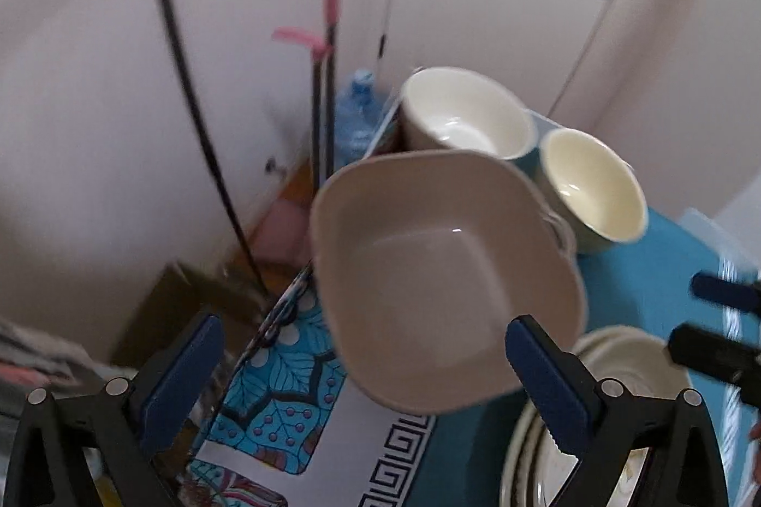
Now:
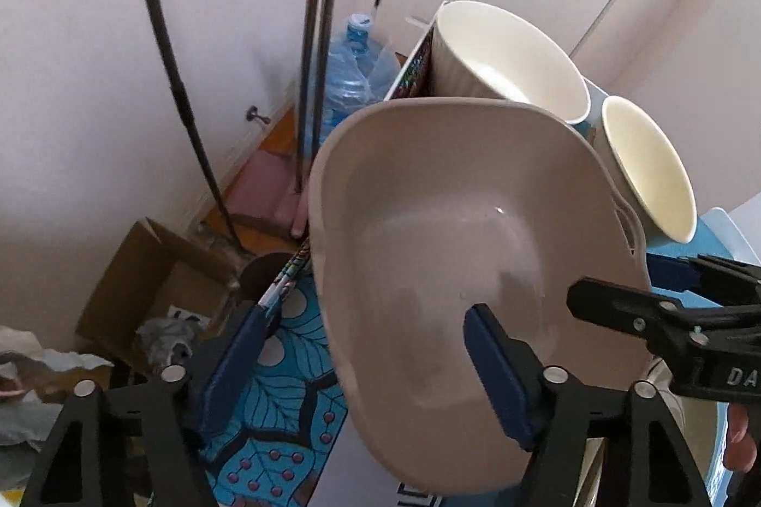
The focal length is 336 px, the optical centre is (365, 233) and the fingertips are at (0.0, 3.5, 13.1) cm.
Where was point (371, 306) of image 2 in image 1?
[360, 307]
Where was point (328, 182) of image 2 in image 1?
[323, 218]
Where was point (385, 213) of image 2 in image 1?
[369, 237]
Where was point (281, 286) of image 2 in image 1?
[297, 286]
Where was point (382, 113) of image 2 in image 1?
[360, 168]
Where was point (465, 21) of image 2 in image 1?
[426, 91]
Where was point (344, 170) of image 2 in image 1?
[335, 210]
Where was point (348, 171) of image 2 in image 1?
[337, 210]
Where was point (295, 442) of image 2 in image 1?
[306, 402]
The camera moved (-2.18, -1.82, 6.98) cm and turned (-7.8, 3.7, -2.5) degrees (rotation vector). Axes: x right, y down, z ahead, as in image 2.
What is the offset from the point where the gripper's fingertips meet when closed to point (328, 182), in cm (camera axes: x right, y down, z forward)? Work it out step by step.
In image 1: (323, 218)
Lens distortion: small
Without the rotation = (323, 218) rotated by (7.8, -3.7, 2.5) degrees = (302, 169)
Parallax in x = 302 − 328 = -26 px
Pixels from centre = 302 − 365 = -63 px
Depth = (focal length × move right − pixels from centre × move ahead) / parallax = (336 × (-2.18) − (-63) × 6.98) / (-26) = (-732.48 − (-439.74)) / (-26) = -292.74 / (-26) = 11.3 cm
Right of the camera = (x − centre x) × depth / focal length = (328 − 365) × 11.3 / 336 = -1.2 cm
Down from the camera = (y − centre y) × depth / focal length = (182 − 233) × 11.3 / 336 = -1.7 cm
From the fingertips = (right, down, depth) − fingertips = (-1.2, -1.7, 11.3) − (0.0, 3.5, 13.1) = (-1.2, -5.2, -1.8) cm
If I closed now, would that point be between the fingertips? no
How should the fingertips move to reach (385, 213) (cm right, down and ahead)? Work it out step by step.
In image 1: (369, 237)
Lens distortion: small
Without the rotation = (369, 237) rotated by (7.8, -3.7, 2.5) degrees = (348, 191)
Parallax in x = 348 − 385 = -37 px
Pixels from centre = 348 − 365 = -17 px
Depth = (focal length × move right − pixels from centre × move ahead) / parallax = (336 × (-2.18) − (-17) × 6.98) / (-37) = (-732.48 − (-118.66)) / (-37) = -613.82 / (-37) = 16.6 cm
Right of the camera = (x − centre x) × depth / focal length = (385 − 365) × 16.6 / 336 = 1.0 cm
Down from the camera = (y − centre y) × depth / focal length = (213 − 233) × 16.6 / 336 = -1.0 cm
From the fingertips = (right, down, depth) − fingertips = (1.0, -1.0, 16.6) − (0.0, 3.5, 13.1) = (1.0, -4.5, 3.5) cm
If I closed now, would that point be between the fingertips? no
